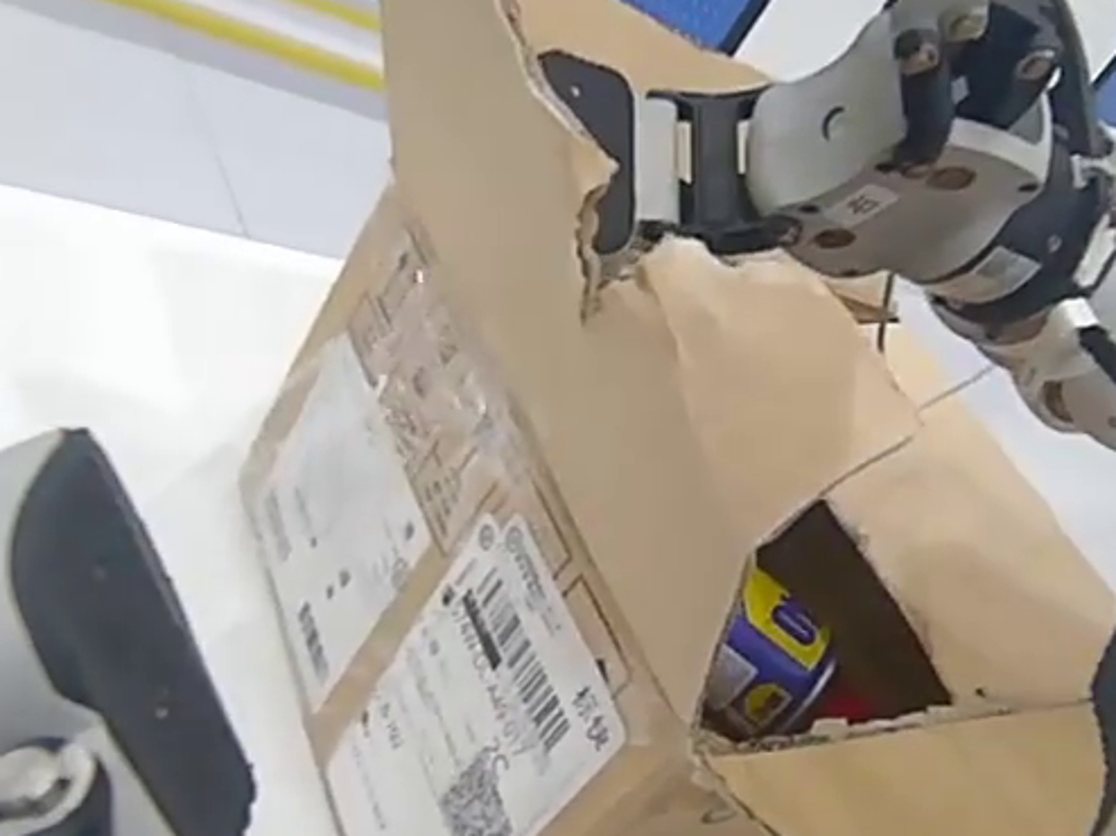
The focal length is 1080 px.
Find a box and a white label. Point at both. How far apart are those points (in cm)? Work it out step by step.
Box: at (516, 475), depth ≈ 30.3 cm
White label: at (486, 724), depth ≈ 30.2 cm
Difference in the image plane ≈ 7.0 cm
Depth difference = 30.3 − 30.2 = 0.1 cm
Total distance = √(difference in the image plane² + depth difference²) = √(7.0² + 0.1²) = 7.0 cm
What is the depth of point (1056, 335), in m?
0.314
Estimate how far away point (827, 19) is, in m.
2.918
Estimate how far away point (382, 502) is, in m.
0.353
